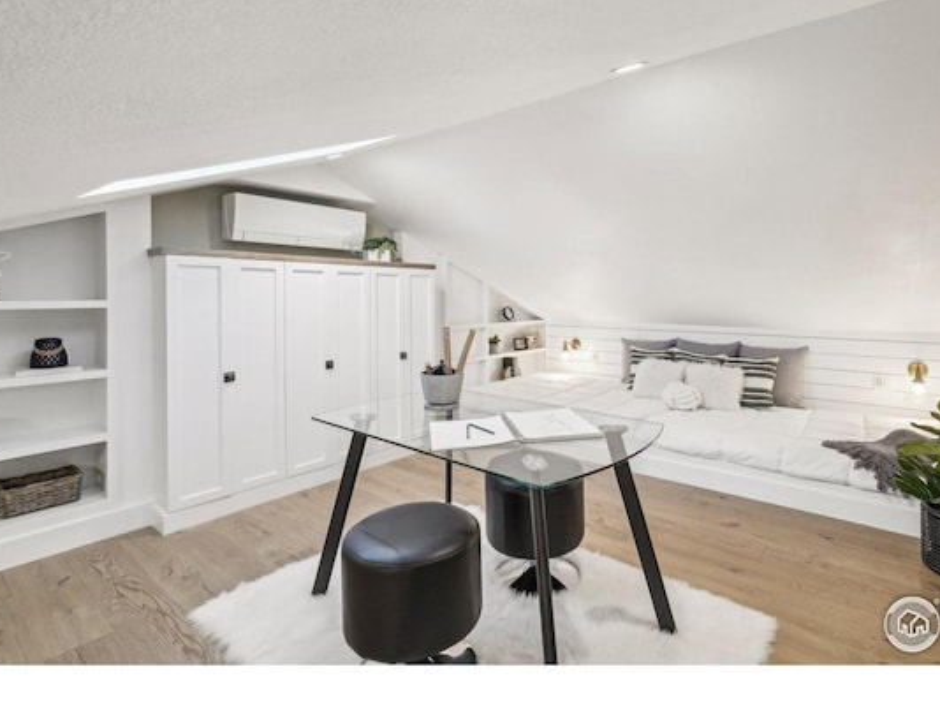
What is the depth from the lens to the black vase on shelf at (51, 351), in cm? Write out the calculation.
Opposite edges: (29, 355), (68, 355)
Real span across the view ≈ 20.2 cm
Span in pixels = 68 − 29 = 39 px
Focal length ≈ 510 px
Depth = focal length × real span ÷ span in pixels = 510 × 20.2 ÷ 39 = 264.2 cm
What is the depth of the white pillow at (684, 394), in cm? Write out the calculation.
Opposite edges: (661, 397), (702, 397)
Real span across the view ≈ 30.6 cm
Span in pixels = 702 − 661 = 41 px
Depth = focal length × real span ÷ span in pixels = 510 × 30.6 ÷ 41 = 380.6 cm
